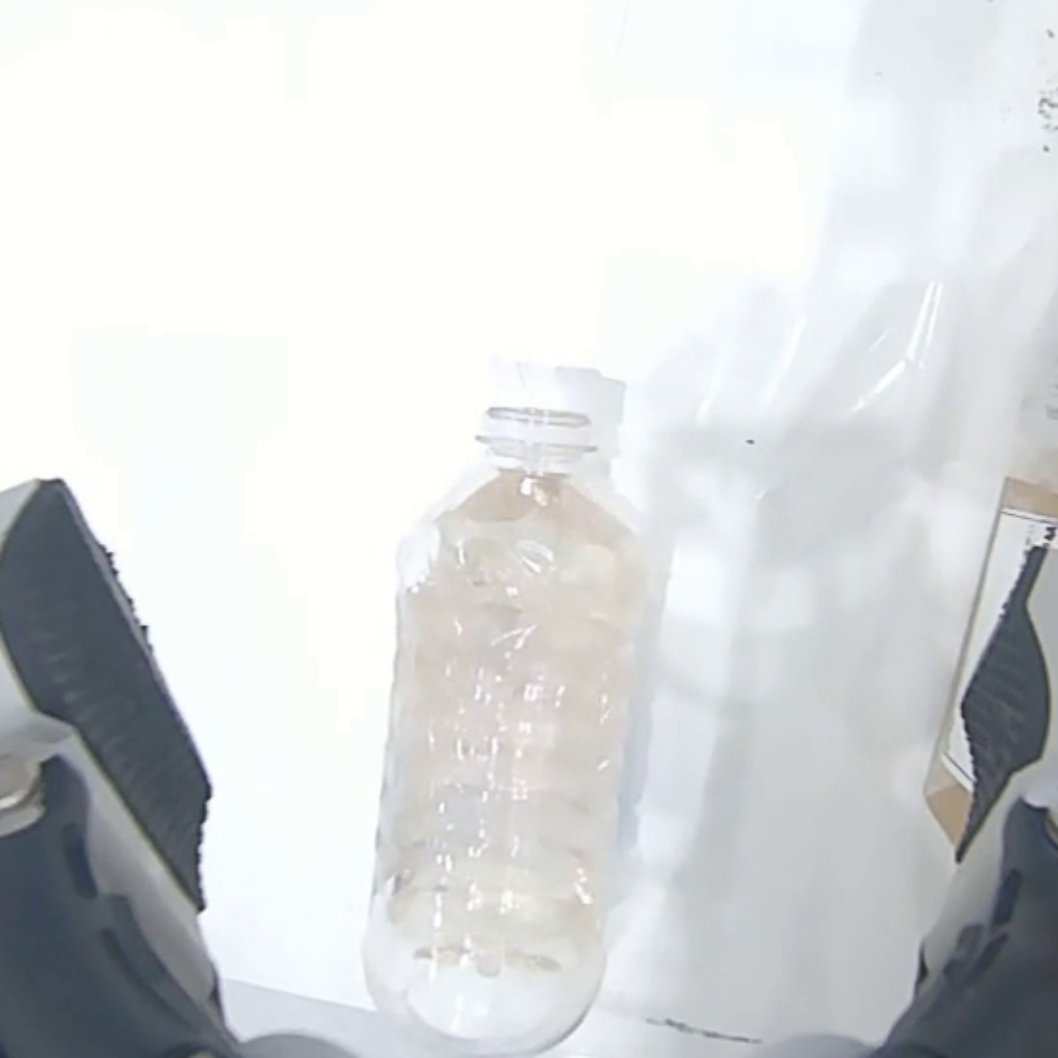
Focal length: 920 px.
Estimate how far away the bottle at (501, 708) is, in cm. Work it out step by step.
Actual size ≈ 6.9 cm
Endpoints: (392, 698), (628, 721)
Size in pixels = √((628 − 392)² + (721 − 698)²) = 237 px
Distance = focal length × actual size ÷ size in pixels = 920 × 6.9 ÷ 237 = 26.8 cm
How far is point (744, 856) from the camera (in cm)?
29.1
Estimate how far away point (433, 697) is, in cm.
26.4
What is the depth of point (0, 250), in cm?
27.6
